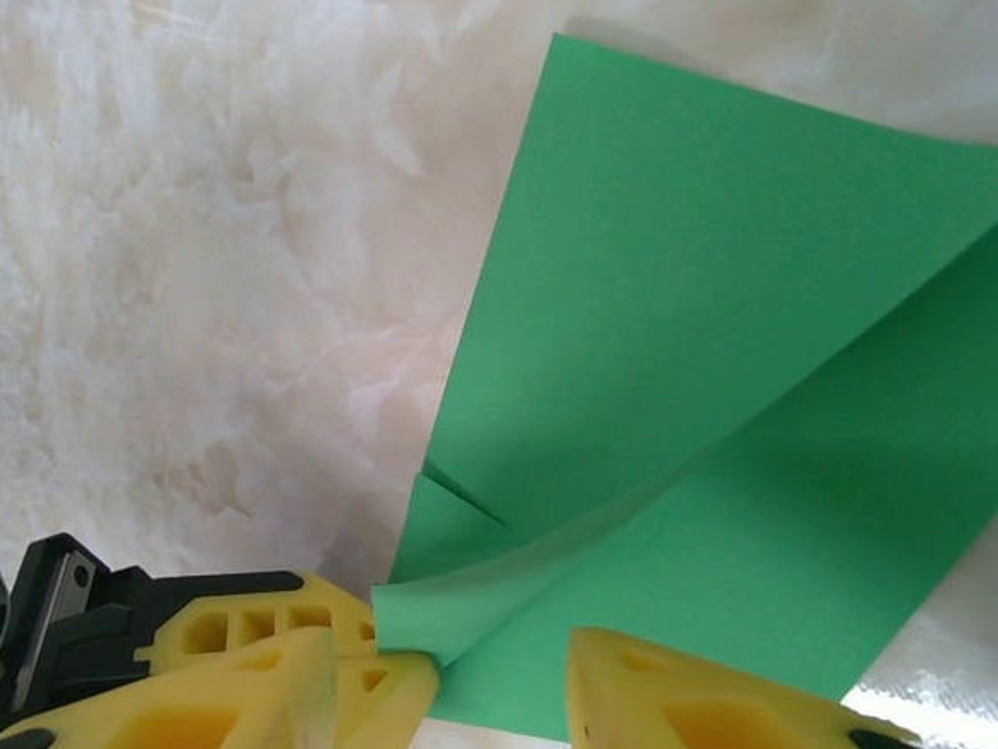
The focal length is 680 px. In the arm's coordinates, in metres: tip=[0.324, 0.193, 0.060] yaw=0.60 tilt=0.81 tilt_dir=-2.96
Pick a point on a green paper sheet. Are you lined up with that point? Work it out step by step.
Green paper sheet: pixel (686, 456)
Where the gripper would land if it went straight down: (632, 558)
Gap right in the image ≈ 0.010 m
Gap up in the image ≈ 0.021 m
Image right, in the arm's axes = (cos(yaw), sin(yaw)) = (cos(0.60), sin(0.60)) = (0.825, 0.565)
Image up, in the arm's axes = (-sin(yaw), cos(yaw)) = (-0.565, 0.825)
Move = gap right × image right + gap up × image up = 0.010 × (0.825, 0.565) + 0.021 × (-0.565, 0.825) = (-0.004, 0.023) m
New position = tip + move = (0.324, 0.193) + (-0.004, 0.023) = (0.320, 0.216) m
Distance to move = √((-0.004)² + 0.023²) = 0.023 m
Lined up (within 0.02 m)? 0.023 ≥ 0.02, so no
